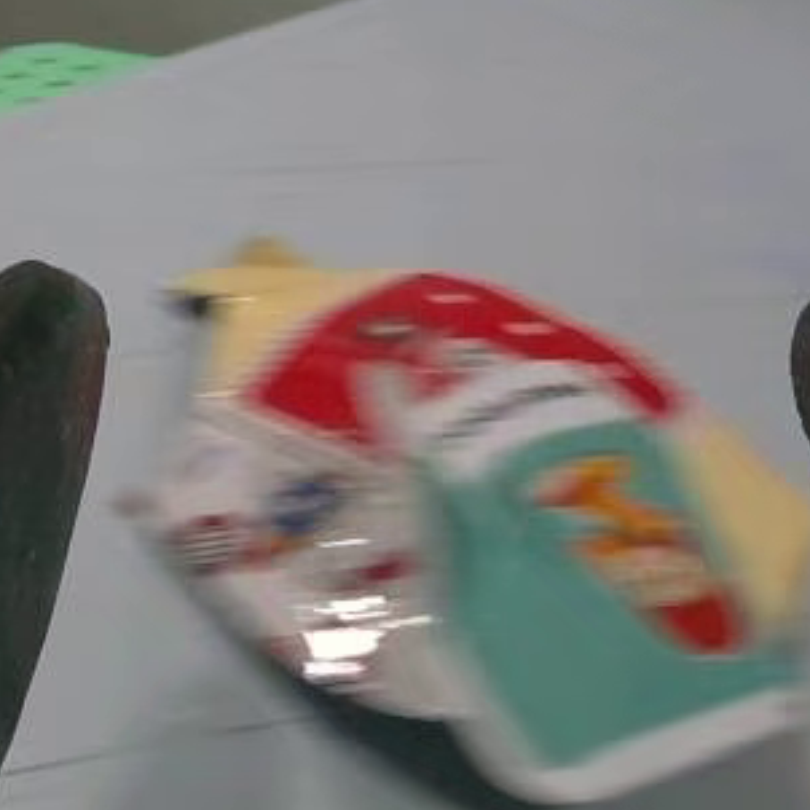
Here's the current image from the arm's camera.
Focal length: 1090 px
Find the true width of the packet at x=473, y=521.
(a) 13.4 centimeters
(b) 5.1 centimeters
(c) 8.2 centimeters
(a) 13.4 centimeters
